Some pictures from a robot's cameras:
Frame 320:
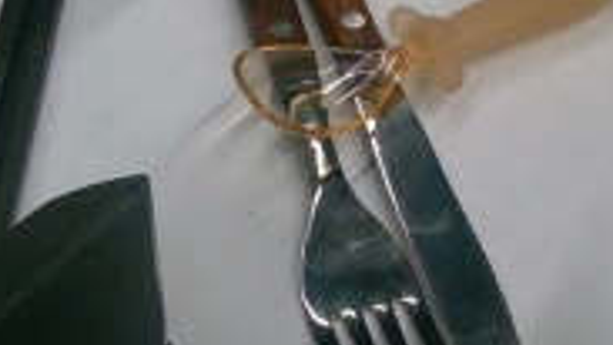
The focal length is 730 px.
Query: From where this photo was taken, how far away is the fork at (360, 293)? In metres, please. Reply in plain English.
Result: In camera coordinates, the fork at (360, 293) has a depth of 0.15 m.
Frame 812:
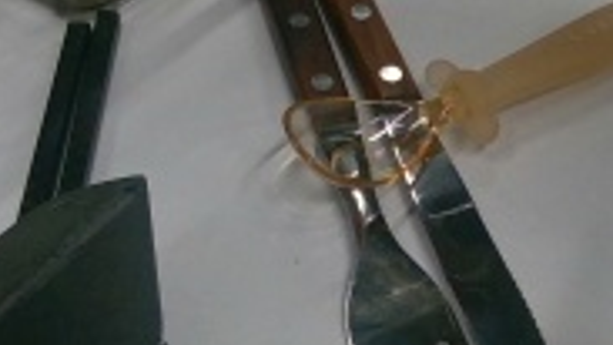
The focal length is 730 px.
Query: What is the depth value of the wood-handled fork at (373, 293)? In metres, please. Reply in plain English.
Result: The depth of the wood-handled fork at (373, 293) is 0.16 m.
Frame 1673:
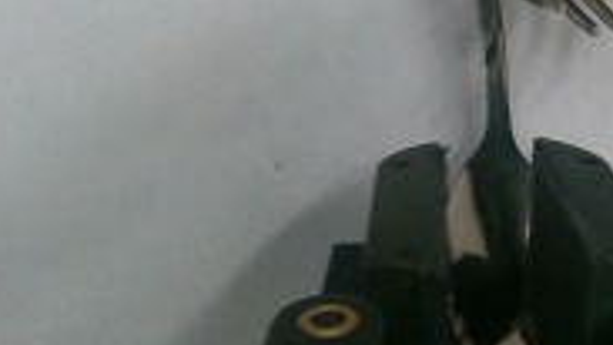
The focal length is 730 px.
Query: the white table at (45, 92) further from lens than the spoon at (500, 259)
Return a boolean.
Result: true
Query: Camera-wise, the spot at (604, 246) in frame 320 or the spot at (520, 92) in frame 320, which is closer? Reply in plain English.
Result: When the spot at (604, 246) in frame 320 and the spot at (520, 92) in frame 320 are compared by distance to the camera, the closer is the spot at (604, 246) in frame 320.
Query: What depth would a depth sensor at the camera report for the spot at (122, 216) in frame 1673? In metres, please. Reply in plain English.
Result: The depth of the spot at (122, 216) in frame 1673 is 0.12 m.
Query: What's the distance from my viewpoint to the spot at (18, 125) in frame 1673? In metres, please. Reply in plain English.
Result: From where the picture was taken, the spot at (18, 125) in frame 1673 is about 0.12 m away.
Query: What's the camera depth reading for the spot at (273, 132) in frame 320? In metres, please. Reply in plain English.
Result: From where the picture was taken, the spot at (273, 132) in frame 320 is about 0.18 m away.
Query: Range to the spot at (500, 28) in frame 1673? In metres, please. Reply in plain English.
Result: From where the picture was taken, the spot at (500, 28) in frame 1673 is about 0.13 m away.
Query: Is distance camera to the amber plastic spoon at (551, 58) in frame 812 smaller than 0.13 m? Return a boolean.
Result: false
